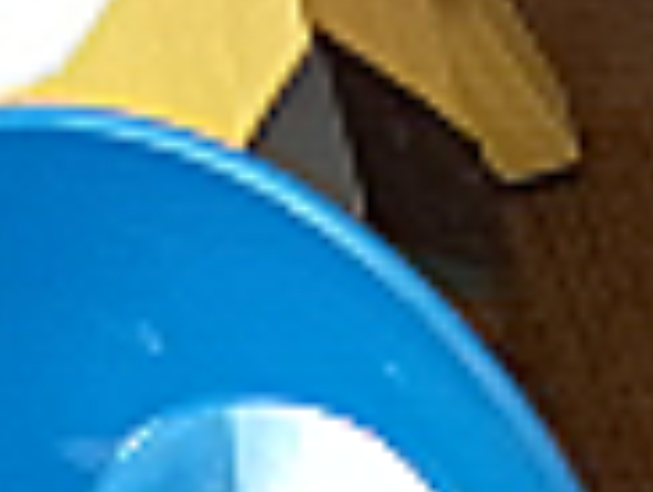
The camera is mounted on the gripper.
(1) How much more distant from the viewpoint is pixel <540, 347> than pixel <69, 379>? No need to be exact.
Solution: approx. 787 mm
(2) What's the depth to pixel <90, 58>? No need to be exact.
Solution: approx. 270 mm
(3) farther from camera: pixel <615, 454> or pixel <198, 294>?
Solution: pixel <615, 454>
